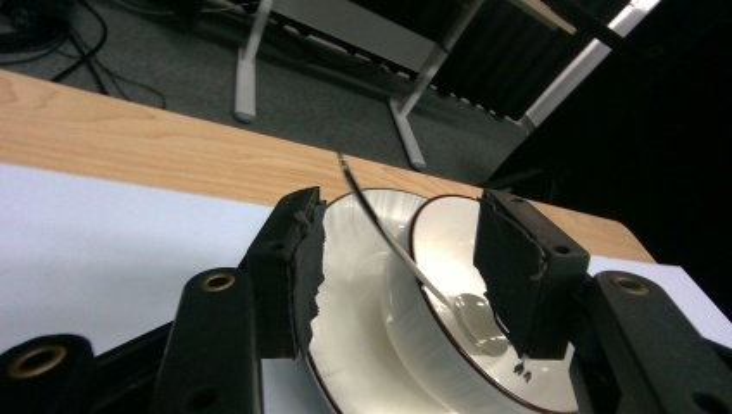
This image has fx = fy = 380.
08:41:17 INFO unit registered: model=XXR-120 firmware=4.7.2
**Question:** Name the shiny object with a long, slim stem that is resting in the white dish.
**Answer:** A metal spoon

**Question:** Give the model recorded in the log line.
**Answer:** XXR-120

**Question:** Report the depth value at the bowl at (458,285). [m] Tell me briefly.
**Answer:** About 0.211 meters from the camera.

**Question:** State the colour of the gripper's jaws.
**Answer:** The gripper's jaws are black.

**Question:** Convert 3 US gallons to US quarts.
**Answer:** 3 US gallons is equal to 12 US quarts.

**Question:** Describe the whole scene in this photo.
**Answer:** A gripper's two jaws are positioned around a white bowl with a dark rim, which sits on a matching plate and has a spoon in it. They are near the edge of a wood-look table partly covered by a white sheet. Behind it are a carpeted floor, metal furniture legs and some cables.

